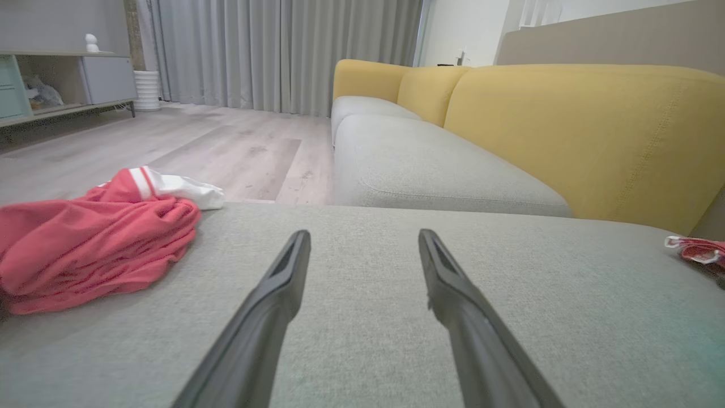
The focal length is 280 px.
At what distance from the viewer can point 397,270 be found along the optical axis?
10.58 inches

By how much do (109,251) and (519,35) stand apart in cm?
192.2

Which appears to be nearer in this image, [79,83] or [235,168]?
[235,168]

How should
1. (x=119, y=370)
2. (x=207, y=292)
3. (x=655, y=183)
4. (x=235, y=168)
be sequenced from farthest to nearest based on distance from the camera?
(x=235, y=168) > (x=655, y=183) > (x=207, y=292) > (x=119, y=370)

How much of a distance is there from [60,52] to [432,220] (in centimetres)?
252.9

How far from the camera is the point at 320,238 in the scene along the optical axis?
312 mm

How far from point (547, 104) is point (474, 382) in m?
1.028

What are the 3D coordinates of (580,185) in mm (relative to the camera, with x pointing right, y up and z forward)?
(566, 80, 707)

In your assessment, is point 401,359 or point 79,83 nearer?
point 401,359

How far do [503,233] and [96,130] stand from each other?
260.6cm

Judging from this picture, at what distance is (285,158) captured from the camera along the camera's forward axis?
5.797 feet

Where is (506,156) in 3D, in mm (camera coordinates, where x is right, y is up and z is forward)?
(528, 217, 1009)

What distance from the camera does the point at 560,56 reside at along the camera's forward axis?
118.3 cm

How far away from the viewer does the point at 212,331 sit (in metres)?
0.190

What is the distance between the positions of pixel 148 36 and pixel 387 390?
4042 millimetres

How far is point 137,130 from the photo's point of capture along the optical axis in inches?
77.29

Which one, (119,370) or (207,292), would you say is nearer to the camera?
(119,370)

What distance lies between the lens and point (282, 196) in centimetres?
126.8

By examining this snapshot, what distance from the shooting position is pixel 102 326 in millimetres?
184

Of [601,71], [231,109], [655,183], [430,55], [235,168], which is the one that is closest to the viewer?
[655,183]

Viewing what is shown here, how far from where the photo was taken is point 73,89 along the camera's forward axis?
1.764 m

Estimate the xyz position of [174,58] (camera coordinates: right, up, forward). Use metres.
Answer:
(-2.087, 1.750, 2.984)

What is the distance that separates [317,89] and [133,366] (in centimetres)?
356.7
